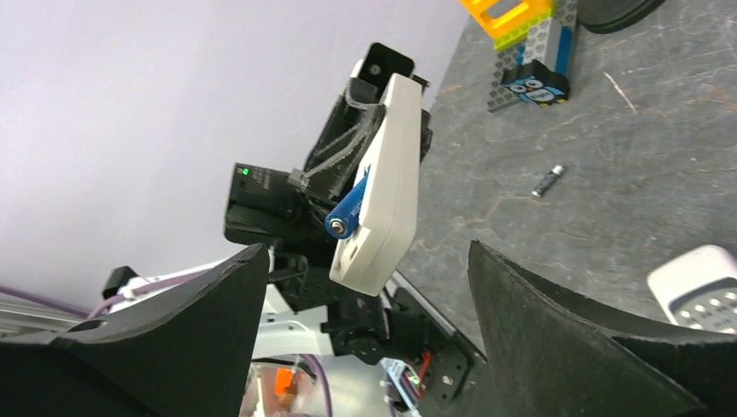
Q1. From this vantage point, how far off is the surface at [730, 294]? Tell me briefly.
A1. In camera coordinates, the surface at [730, 294] has a depth of 25.0 cm.

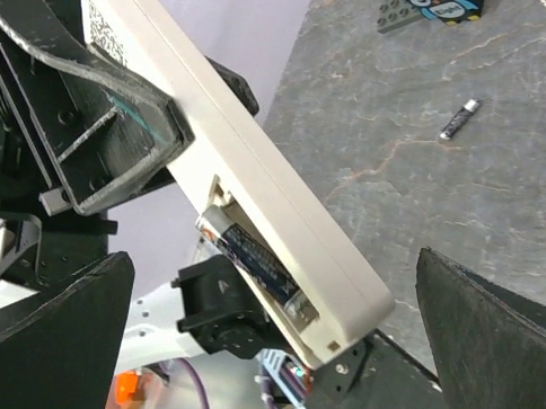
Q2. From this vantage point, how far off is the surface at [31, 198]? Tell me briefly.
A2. In camera coordinates, the surface at [31, 198] has a depth of 29.7 cm.

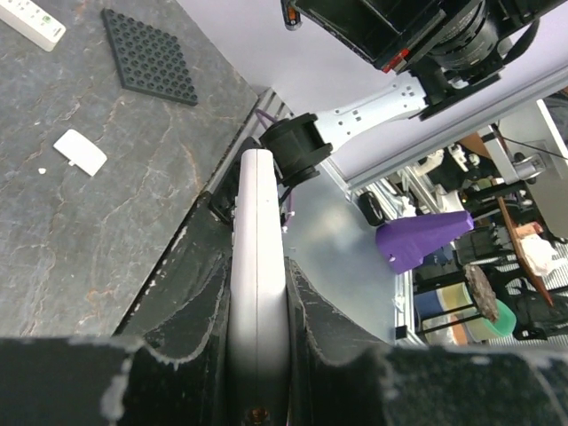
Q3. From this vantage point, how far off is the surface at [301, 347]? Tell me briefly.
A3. In camera coordinates, the surface at [301, 347] has a depth of 7.3 cm.

